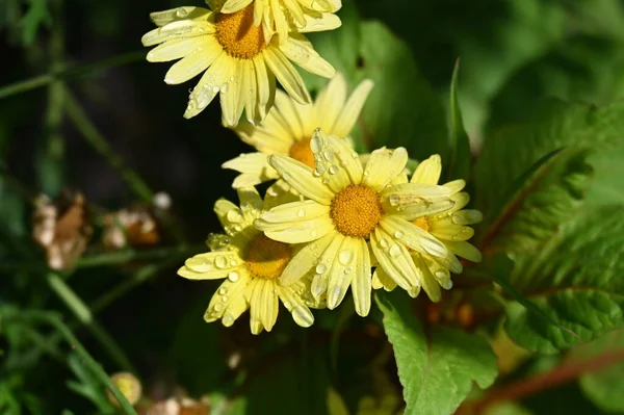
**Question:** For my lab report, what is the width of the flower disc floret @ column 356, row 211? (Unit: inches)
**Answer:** 0.6 inches or so.

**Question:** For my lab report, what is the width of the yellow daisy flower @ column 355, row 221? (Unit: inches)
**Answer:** 2.0 inches or so.

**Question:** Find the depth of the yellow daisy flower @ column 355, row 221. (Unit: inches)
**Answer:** That's 13.4 inches.

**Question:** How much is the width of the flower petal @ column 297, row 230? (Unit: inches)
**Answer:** I'd put it at 0.2 inches.

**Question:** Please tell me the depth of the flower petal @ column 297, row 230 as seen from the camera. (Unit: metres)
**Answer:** It's roughly 0.337 metres from the lens.

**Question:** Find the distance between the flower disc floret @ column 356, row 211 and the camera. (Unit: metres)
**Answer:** Somewhere near 0.341 metres.

